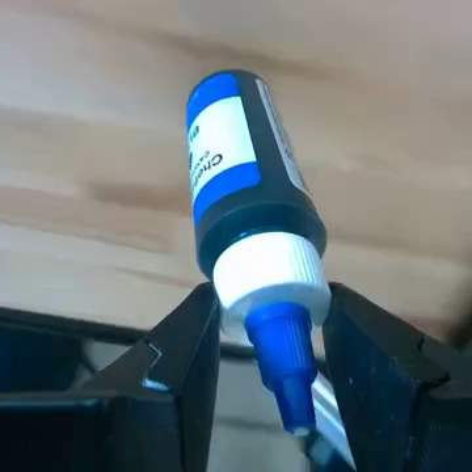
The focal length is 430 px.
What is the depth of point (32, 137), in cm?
19.4
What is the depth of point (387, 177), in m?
0.199
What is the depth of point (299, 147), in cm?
19.1
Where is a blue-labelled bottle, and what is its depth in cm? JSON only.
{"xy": [260, 230], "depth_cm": 10.5}
